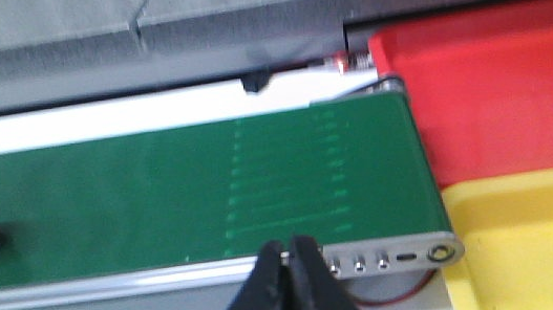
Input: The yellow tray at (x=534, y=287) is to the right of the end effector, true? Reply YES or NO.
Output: YES.
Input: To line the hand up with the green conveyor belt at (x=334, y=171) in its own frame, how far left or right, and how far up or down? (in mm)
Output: 31 millimetres to the right / 75 millimetres down.
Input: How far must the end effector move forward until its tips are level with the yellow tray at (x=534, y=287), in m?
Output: 0.183 metres.
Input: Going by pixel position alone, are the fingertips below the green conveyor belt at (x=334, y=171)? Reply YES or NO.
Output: YES.
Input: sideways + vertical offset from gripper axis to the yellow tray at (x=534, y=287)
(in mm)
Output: 157 millimetres to the right / 136 millimetres down.
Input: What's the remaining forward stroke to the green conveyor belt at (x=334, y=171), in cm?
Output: 22.9 centimetres.
